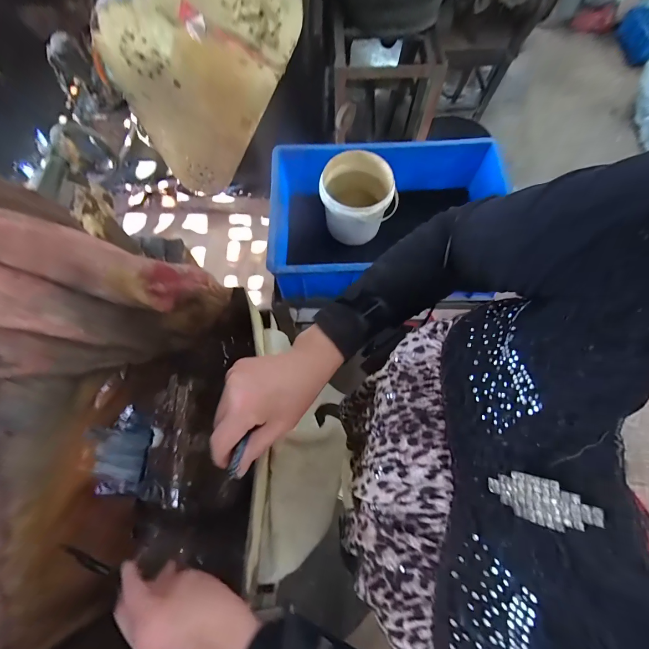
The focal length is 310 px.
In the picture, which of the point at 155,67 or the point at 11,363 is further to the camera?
the point at 155,67

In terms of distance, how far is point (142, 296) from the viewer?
1.494ft

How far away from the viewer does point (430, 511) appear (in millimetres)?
191

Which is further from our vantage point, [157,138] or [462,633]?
[157,138]

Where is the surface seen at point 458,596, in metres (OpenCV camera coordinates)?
(0.074, 0.149, 0.169)

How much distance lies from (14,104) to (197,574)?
2.431 meters

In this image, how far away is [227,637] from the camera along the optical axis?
281mm

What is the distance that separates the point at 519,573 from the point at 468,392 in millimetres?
96

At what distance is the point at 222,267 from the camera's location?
1494 mm

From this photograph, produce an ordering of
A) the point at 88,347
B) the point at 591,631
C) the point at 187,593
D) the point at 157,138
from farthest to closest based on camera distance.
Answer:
the point at 157,138, the point at 88,347, the point at 187,593, the point at 591,631

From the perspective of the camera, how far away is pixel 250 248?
5.001 ft

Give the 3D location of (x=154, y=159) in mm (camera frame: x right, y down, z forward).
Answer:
(-900, -874, 1629)

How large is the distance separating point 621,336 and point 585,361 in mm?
20

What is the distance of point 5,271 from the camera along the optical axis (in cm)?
35.1

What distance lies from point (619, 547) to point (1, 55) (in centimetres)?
259.0

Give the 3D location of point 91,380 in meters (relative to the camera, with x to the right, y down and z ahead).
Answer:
(-0.322, 0.077, 0.423)

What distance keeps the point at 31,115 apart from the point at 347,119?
1.780m

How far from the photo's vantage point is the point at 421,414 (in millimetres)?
216

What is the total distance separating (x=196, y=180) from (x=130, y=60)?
17.56 inches

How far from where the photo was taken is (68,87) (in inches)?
53.66

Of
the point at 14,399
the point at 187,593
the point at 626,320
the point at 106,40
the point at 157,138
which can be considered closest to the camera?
the point at 626,320

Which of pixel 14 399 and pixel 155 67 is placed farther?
pixel 155 67

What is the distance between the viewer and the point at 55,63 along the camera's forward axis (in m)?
1.309
